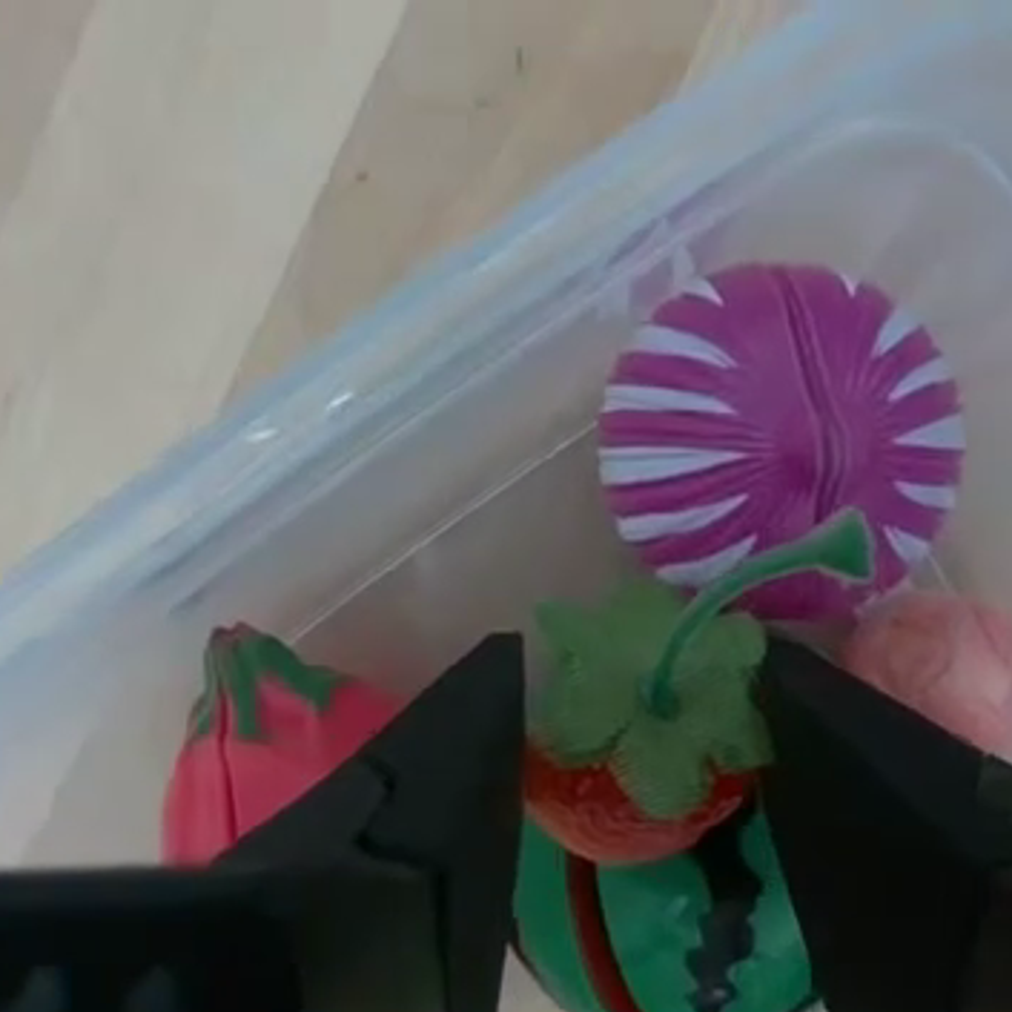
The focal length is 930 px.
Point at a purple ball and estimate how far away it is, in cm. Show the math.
Position in the image: (778, 419)
Opposite edges: (611, 375), (953, 500)
Size in the image = sqrt((953 - 611)**2 + (500 - 375)**2) = 364 px
True size ~ 5.1 cm
Depth = focal length * true size / size in the image = 930 * 5.1 / 364 = 13.0 cm
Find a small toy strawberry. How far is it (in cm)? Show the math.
Position in the image: (646, 735)
Opposite edges: (674, 592), (740, 803)
Size in the image = sqrt((740 - 674)**2 + (803 - 592)**2) = 221 px
True size ~ 2.4 cm
Depth = focal length * true size / size in the image = 930 * 2.4 / 221 = 10.1 cm
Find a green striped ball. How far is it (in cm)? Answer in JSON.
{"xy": [657, 944], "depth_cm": 11.0}
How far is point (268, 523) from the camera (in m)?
0.167
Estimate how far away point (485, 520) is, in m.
0.168
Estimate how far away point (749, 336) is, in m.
0.127
